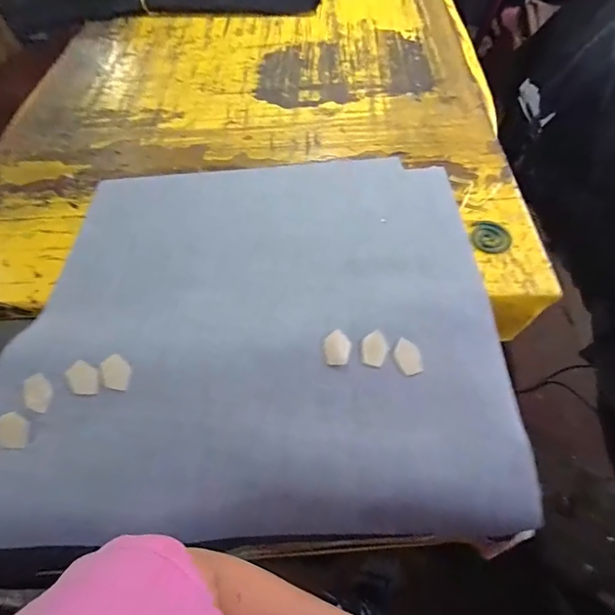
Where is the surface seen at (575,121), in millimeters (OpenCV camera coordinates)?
(953, -658, 1350)

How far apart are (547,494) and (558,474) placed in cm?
8.5

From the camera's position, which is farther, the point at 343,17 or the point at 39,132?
the point at 343,17

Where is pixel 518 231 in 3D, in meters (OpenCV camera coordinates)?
(0.384, -0.138, 0.689)

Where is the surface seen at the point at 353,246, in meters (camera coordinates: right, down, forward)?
(0.084, -0.110, 0.693)

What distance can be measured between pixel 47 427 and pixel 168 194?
453mm

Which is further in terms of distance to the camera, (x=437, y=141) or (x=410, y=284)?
(x=437, y=141)

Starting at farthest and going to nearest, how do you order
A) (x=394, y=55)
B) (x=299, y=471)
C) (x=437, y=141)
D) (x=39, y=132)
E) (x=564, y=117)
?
(x=564, y=117) → (x=394, y=55) → (x=39, y=132) → (x=437, y=141) → (x=299, y=471)

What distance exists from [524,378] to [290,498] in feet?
4.397

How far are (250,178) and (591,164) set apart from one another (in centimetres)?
130.3

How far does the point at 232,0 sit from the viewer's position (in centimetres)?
126.7

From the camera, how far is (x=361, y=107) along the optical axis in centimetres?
93.4

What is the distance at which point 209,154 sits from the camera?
0.878 meters

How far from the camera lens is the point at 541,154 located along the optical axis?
5.306 ft

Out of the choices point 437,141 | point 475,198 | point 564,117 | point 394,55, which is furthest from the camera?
point 564,117

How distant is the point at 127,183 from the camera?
0.795m

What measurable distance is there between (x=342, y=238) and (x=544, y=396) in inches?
47.14

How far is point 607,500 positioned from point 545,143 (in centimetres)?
132.8

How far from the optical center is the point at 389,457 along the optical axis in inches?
20.34

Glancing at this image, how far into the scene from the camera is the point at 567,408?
4.417 feet

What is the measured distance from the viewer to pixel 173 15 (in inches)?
50.97

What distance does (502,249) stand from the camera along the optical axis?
0.672 m

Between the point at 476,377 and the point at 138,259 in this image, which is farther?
the point at 138,259
